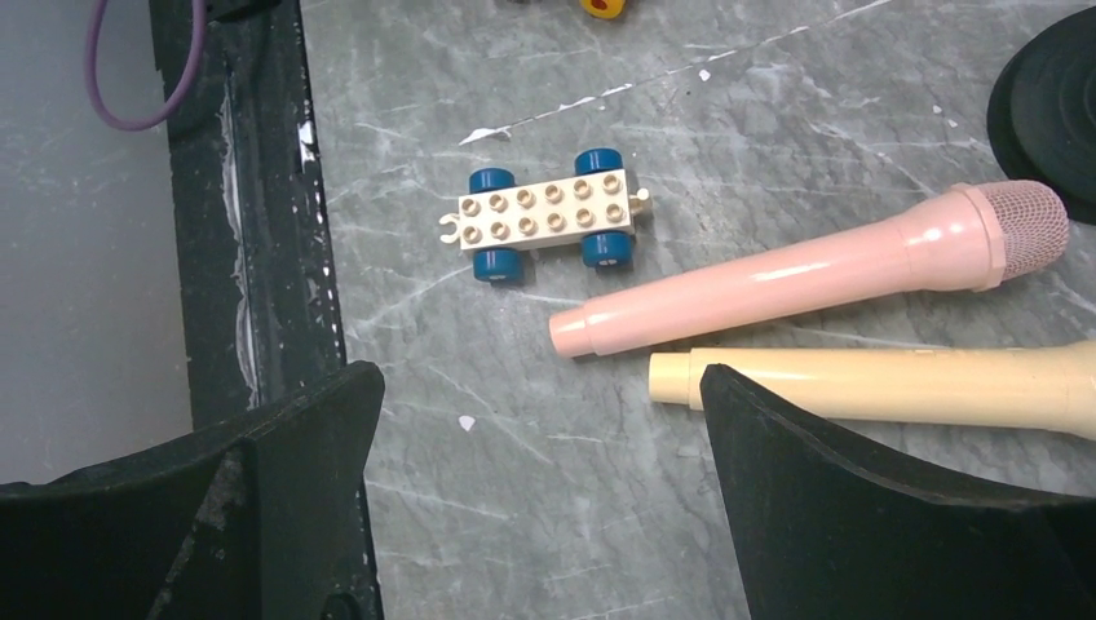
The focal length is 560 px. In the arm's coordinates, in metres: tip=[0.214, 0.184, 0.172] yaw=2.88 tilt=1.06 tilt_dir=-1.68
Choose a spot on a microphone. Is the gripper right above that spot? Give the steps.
Microphone: at (984, 233)
Spot straight below the gripper: (624, 391)
Error right in the picture ≈ 0.160 m
Error up in the picture ≈ 0.066 m
Picture right, in the arm's axes = (cos(yaw), sin(yaw)) = (cos(2.88), sin(2.88)) = (-0.966, 0.259)
Picture up, in the arm's axes = (-sin(yaw), cos(yaw)) = (-0.259, -0.966)
Move = error right × picture right + error up × picture up = 0.160 × (-0.966, 0.259) + 0.066 × (-0.259, -0.966) = (-0.172, -0.022) m
Target = tip + move = (0.214, 0.184) + (-0.172, -0.022) = (0.042, 0.162) m
Length of the move = √((-0.172)² + (-0.022)²) = 0.173 m
Lined up (within 0.02 m)? 0.173 ≥ 0.02, so no
